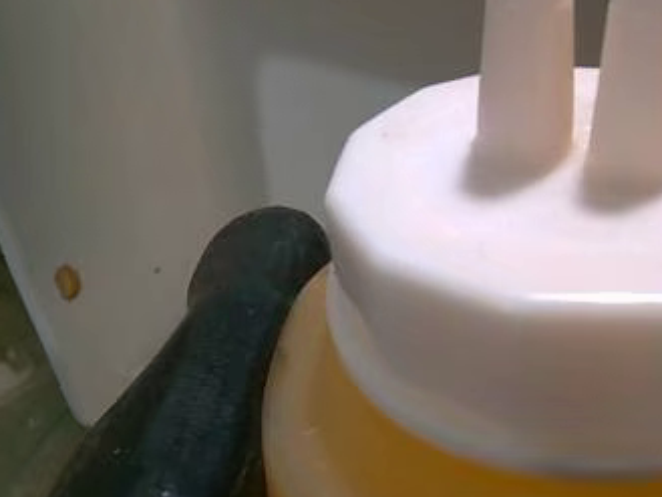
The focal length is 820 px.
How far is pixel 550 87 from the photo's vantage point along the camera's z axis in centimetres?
5.9

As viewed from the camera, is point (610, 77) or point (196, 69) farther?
point (196, 69)

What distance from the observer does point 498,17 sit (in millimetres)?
59

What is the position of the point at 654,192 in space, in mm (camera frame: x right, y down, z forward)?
(24, -4, 57)

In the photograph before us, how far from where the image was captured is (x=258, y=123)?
30.1cm

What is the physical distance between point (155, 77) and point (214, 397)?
0.249 m

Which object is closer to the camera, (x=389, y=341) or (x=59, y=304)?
(x=389, y=341)

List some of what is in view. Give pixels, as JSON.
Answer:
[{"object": "white cap", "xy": [586, 288]}]

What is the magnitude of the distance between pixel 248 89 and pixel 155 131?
0.130 feet

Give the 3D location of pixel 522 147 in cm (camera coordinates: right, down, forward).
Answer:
(1.4, -0.7, 5.9)

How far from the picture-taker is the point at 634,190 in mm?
57

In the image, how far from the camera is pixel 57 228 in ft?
1.005

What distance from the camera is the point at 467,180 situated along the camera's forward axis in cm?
6.0

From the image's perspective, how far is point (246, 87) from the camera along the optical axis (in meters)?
0.293

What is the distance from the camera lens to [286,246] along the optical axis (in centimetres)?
7.9

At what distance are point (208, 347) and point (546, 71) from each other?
1.35 inches
